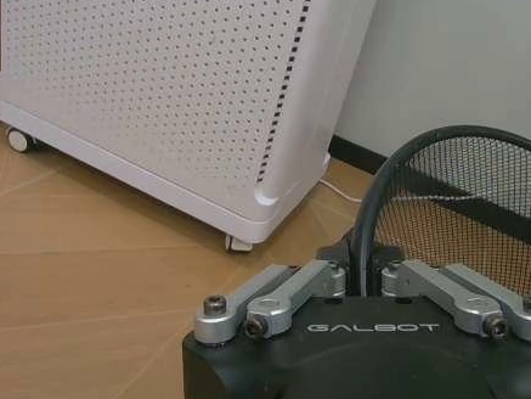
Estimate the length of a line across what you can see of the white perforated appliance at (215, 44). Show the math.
Actual size ≈ 61.5 cm
Endpoints: (2, 42), (359, 46)
Apparent size = √((359 - 2)² + (46 - 42)²) = 357 px
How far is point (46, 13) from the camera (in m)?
0.77
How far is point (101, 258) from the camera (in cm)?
73.4
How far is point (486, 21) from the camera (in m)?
1.04
